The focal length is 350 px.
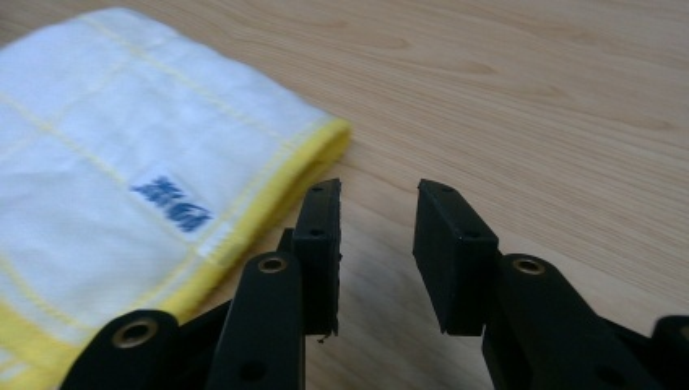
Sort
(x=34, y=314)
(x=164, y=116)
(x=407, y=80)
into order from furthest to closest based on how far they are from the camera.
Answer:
(x=407, y=80), (x=164, y=116), (x=34, y=314)

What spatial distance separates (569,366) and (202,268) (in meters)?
0.094

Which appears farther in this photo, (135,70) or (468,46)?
(468,46)

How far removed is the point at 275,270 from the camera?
68mm

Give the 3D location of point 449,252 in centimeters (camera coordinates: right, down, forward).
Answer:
(2.2, 1.2, 7.5)

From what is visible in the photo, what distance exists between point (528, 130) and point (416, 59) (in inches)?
2.82

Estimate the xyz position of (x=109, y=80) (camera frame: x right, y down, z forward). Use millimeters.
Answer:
(-93, -45, 139)

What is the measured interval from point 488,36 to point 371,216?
0.480ft

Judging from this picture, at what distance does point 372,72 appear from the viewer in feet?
0.618

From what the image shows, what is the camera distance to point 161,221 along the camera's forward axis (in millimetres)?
111

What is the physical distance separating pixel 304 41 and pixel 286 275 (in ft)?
0.571

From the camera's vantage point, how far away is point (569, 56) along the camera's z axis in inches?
7.78

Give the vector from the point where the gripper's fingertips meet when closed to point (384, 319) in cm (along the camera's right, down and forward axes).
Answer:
(0.4, 3.4, 0.1)

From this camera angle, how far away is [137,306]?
0.333ft

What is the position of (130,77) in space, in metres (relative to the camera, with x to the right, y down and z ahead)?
(-0.085, -0.047, 0.140)

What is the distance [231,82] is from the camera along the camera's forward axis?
14.3 cm

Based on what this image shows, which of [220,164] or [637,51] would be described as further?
[637,51]

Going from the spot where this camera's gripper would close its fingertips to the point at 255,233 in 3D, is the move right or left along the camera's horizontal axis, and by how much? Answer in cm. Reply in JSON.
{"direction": "left", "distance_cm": 3.7}

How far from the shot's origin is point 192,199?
113mm

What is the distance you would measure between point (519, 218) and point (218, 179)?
112 mm

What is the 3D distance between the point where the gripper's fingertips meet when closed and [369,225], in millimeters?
22

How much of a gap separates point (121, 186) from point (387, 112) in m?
0.115

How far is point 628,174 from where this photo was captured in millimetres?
148

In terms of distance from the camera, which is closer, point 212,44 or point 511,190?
point 511,190

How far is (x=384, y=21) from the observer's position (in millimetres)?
218

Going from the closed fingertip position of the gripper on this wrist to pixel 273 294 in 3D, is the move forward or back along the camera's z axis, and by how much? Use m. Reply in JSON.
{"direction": "back", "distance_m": 0.051}

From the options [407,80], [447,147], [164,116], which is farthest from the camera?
[407,80]
